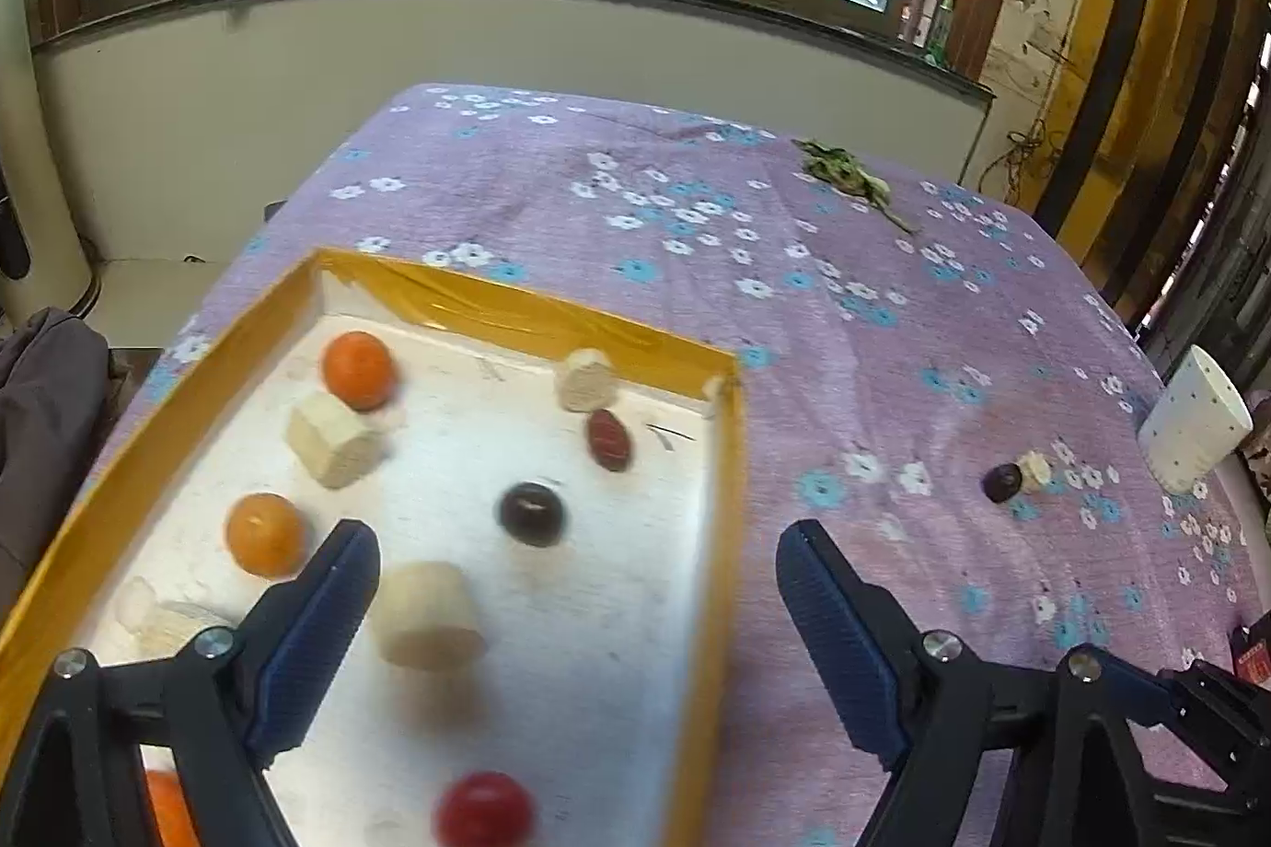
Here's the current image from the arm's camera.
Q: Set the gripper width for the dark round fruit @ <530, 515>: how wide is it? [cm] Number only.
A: 2.7
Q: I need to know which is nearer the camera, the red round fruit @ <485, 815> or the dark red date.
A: red round fruit
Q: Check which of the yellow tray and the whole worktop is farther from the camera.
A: whole worktop
